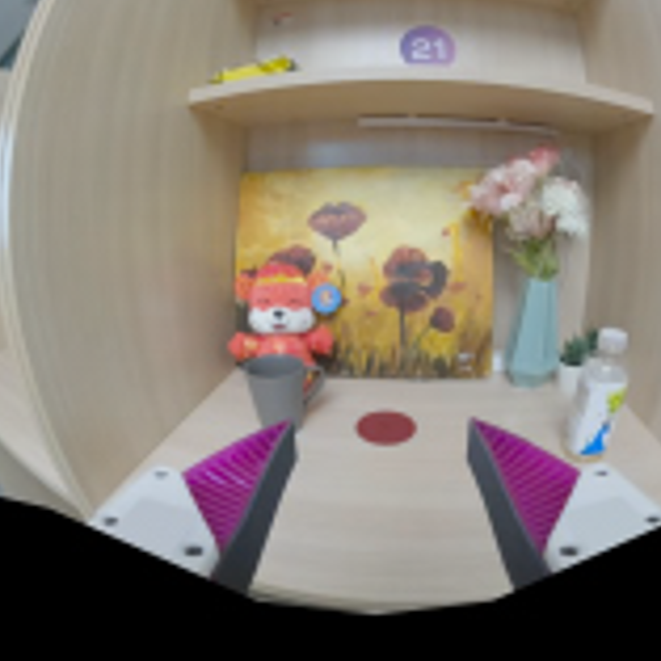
**Question:** Which is the more faraway one, the light wooden desk @ 376,519 or the shelf @ 410,94?
**Answer:** The shelf.

**Question:** Which is the more faraway one, the small red round coaster @ 389,427 or the surface at 410,301?
**Answer:** The surface at 410,301.

**Question:** Which is the more faraway one, the surface at 633,94 or the surface at 583,267?
**Answer:** The surface at 583,267.

**Question:** Which is the more faraway one, the surface at 246,351 or the surface at 267,406?
**Answer:** The surface at 246,351.

